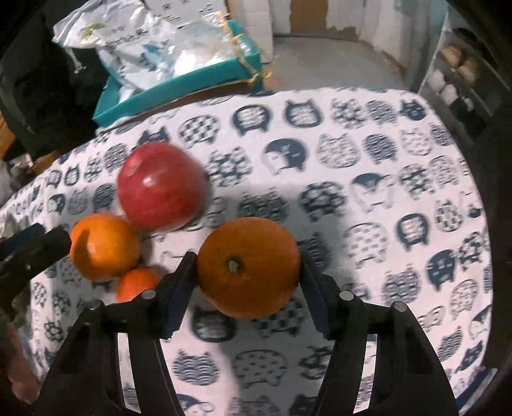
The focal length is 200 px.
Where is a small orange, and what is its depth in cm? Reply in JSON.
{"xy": [249, 260], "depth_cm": 8.6}
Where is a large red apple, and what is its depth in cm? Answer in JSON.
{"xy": [162, 187], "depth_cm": 11.5}
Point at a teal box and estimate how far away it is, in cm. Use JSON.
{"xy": [109, 110], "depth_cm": 27.4}
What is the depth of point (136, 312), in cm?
6.1
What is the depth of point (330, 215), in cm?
15.2
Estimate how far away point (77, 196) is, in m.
0.185
